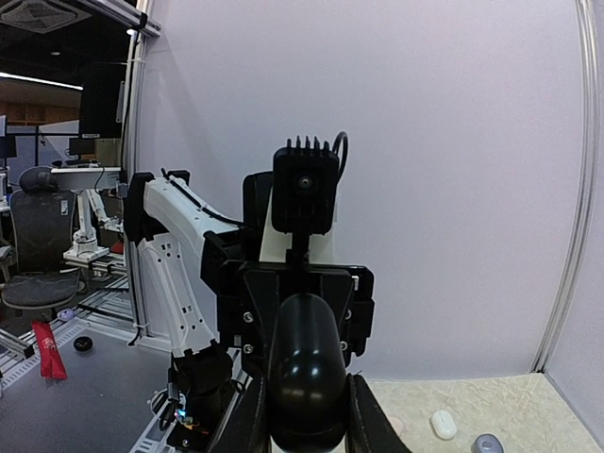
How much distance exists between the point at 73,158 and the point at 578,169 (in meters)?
4.68

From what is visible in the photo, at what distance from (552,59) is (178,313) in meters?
0.89

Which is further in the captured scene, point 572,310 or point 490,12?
point 572,310

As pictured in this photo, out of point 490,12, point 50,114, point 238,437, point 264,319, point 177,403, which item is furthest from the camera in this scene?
point 50,114

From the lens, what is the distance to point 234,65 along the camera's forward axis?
57.2 centimetres

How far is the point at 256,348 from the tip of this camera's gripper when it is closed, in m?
0.09

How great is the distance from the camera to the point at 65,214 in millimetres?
1763

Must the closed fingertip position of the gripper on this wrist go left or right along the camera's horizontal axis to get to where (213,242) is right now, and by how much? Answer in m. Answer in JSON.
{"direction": "left", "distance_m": 0.093}

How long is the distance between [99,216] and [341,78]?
104.3cm

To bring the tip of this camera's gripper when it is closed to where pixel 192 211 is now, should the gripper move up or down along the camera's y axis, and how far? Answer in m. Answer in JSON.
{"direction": "up", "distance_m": 0.069}

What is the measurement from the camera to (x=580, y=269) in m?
0.55

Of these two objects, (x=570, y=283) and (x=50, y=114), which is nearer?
(x=570, y=283)

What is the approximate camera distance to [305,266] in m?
0.20

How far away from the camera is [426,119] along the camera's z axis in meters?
0.56

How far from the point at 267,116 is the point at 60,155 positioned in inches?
168.11

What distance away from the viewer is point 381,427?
0.06m

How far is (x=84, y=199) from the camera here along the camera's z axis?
42.11 inches

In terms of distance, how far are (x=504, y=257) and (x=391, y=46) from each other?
1.612ft

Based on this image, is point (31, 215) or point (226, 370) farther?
point (31, 215)

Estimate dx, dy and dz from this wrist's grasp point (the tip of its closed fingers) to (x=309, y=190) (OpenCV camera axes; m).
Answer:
(0.002, -0.072, 0.081)

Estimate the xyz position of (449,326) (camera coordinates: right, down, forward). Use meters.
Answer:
(0.323, 0.222, 0.639)

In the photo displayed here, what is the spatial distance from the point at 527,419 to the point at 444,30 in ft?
2.59

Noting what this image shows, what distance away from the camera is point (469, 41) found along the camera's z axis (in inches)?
20.17

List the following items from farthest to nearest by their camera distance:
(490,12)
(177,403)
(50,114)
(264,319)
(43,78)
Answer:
(50,114)
(43,78)
(490,12)
(177,403)
(264,319)

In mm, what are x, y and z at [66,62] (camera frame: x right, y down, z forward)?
(-3052, -2095, 2997)

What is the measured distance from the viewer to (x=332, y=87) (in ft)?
1.85

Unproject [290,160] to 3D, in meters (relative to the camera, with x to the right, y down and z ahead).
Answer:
(-0.007, -0.034, 0.165)
